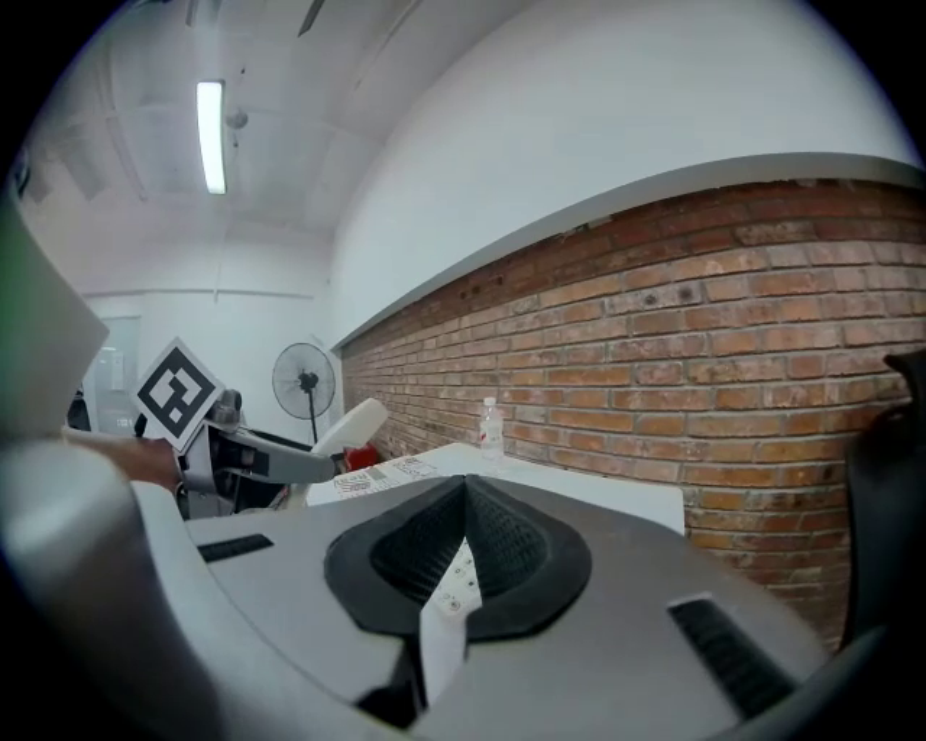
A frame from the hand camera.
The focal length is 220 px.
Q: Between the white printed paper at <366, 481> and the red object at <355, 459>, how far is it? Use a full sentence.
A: In the real scene, the red object at <355, 459> and the white printed paper at <366, 481> are separated by 45.3 in, point to point.
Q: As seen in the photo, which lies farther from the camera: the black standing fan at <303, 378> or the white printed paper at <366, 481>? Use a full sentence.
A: Depth comparison of the black standing fan at <303, 378> and the white printed paper at <366, 481>: the farther is the black standing fan.
